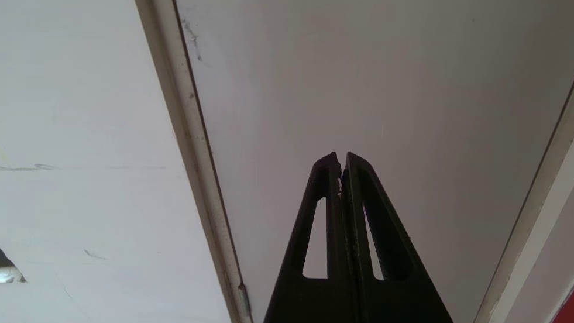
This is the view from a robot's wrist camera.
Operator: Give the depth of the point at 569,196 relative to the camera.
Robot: ~55.1 cm
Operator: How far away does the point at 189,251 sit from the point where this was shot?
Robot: ~71.5 cm
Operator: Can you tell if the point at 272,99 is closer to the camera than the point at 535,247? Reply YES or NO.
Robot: YES
